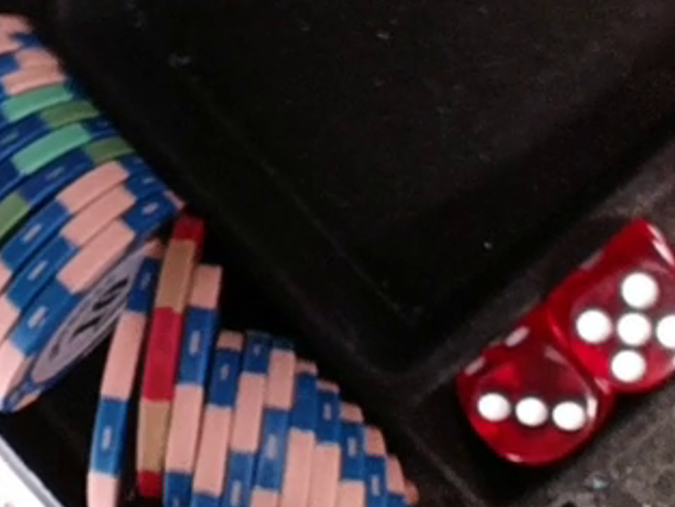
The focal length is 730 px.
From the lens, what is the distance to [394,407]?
101 millimetres

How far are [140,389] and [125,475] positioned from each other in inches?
0.43

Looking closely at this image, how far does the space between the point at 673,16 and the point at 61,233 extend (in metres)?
0.09

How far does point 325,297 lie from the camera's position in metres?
0.10

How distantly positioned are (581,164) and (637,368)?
0.03 metres

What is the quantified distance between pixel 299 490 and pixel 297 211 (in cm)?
4.3

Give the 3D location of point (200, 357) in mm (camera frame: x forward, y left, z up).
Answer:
(86, 16, -13)

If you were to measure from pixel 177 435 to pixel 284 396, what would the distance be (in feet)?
0.05

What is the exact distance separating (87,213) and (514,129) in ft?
0.19

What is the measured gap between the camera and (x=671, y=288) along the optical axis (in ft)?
0.28

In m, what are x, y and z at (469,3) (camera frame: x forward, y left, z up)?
(0.094, -0.018, 0.033)

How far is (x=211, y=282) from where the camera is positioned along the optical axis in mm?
91

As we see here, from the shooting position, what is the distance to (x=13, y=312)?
0.09 m

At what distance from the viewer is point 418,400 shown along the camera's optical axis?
3.95 inches

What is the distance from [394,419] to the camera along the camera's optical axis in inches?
3.97

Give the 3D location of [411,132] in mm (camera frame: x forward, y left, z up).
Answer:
(102, -11, 17)

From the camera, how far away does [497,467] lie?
10.1 cm

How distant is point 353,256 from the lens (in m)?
0.11
